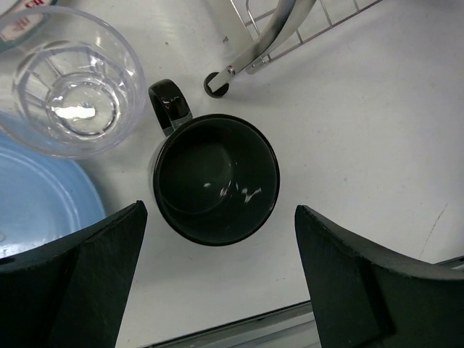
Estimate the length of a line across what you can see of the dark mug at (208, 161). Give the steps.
Physical size ~ 8.5 cm
Edge pixels: (153, 164), (276, 159)
Size in the image = sqrt((276 - 153)**2 + (164 - 159)**2) = 123 px
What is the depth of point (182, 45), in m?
0.264
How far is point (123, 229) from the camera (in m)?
0.119
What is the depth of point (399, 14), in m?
0.358
